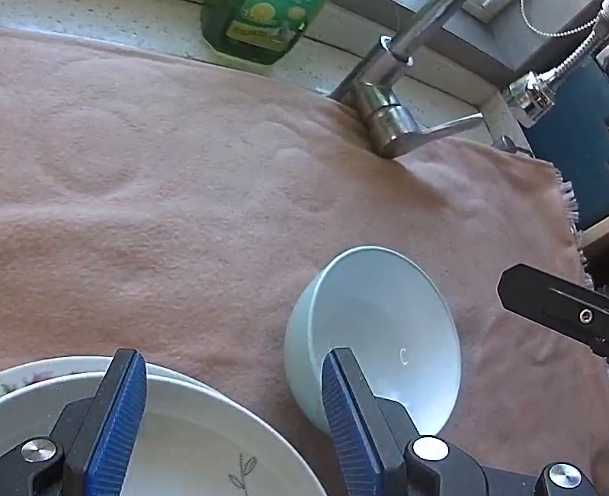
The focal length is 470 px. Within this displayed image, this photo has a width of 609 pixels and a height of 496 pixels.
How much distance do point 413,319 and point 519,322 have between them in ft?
0.688

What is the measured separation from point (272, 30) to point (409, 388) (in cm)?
31.5

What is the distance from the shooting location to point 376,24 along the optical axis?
511 millimetres

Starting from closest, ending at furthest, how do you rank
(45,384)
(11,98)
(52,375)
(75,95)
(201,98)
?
(45,384)
(52,375)
(11,98)
(75,95)
(201,98)

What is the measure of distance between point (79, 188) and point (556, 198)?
1.844 ft

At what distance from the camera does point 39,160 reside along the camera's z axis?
225 mm

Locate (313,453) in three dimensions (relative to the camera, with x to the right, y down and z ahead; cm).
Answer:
(0.8, 11.5, 24.6)

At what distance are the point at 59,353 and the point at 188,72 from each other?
22.2 cm

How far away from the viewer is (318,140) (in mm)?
362

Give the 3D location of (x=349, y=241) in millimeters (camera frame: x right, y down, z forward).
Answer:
(32, -5, 331)

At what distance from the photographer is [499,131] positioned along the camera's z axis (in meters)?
0.650

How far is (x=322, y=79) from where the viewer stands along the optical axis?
47.3cm

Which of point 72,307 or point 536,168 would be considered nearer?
point 72,307

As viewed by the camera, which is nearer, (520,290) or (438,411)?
(520,290)

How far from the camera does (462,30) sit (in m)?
0.587

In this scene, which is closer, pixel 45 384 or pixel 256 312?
pixel 45 384

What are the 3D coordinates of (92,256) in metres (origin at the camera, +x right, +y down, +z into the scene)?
(-0.106, 0.005, 0.219)

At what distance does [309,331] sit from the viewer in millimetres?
208

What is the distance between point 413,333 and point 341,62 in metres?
0.359

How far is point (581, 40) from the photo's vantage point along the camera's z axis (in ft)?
1.820

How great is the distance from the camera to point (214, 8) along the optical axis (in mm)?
379

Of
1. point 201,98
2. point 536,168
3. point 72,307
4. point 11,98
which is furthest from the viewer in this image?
point 536,168

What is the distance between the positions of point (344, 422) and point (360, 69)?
35.0 centimetres
